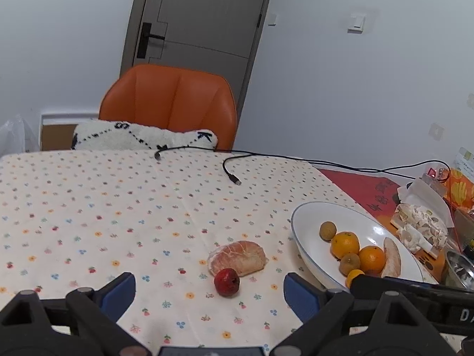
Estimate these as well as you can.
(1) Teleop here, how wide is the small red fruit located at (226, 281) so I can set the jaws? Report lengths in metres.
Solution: 0.023 metres
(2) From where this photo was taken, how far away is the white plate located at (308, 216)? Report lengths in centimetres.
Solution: 35.0 centimetres
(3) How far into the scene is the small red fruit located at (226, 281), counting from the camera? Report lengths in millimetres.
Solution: 234 millimetres
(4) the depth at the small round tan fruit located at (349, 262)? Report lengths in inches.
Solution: 11.1 inches
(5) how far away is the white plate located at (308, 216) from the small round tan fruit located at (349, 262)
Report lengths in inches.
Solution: 3.7 inches
